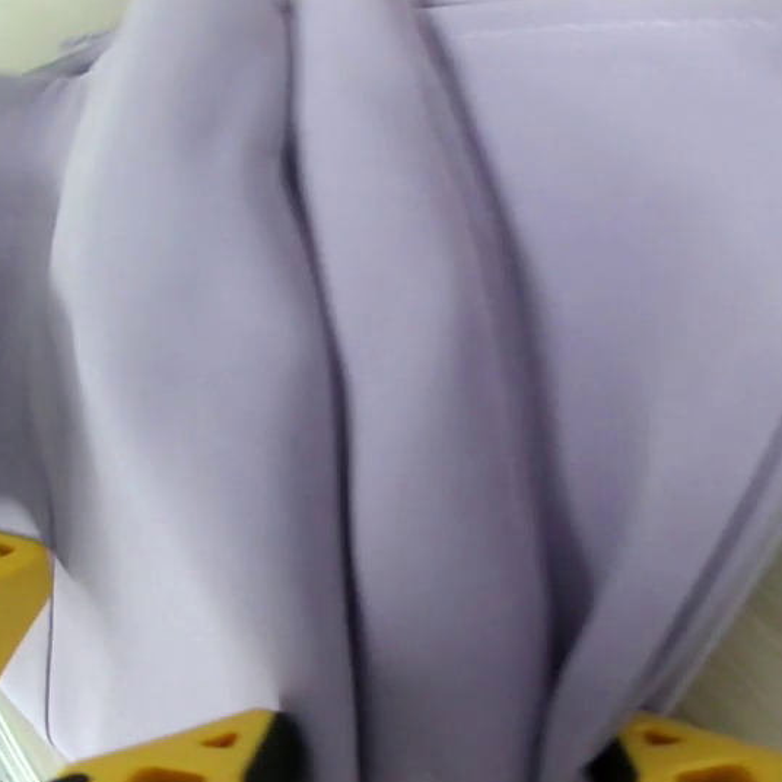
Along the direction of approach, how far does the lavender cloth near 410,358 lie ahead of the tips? About 20 millimetres.
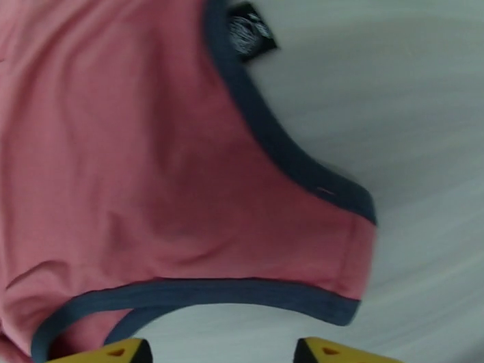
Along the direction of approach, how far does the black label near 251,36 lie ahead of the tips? About 124 millimetres.
